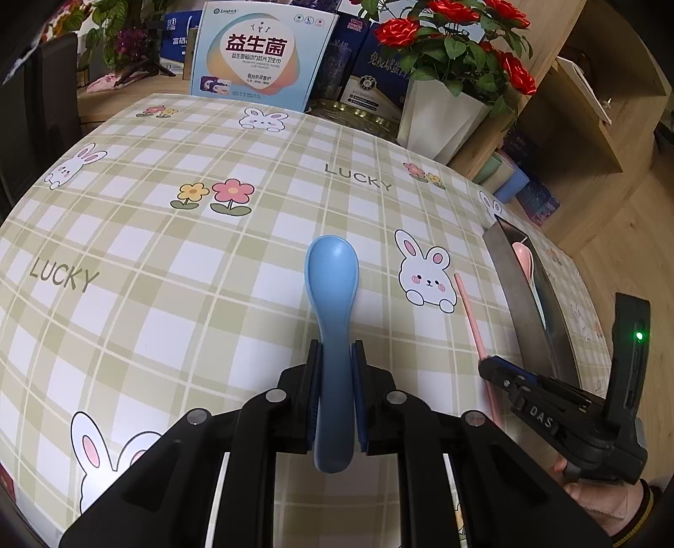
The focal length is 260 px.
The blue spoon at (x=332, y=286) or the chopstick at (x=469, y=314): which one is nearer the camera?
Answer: The blue spoon
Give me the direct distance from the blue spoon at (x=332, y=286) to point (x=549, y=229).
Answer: About 812 mm
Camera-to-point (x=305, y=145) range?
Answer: About 320 mm
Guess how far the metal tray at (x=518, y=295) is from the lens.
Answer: About 255 mm
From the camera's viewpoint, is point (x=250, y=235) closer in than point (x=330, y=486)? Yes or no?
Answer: No
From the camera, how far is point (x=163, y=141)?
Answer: About 240 mm
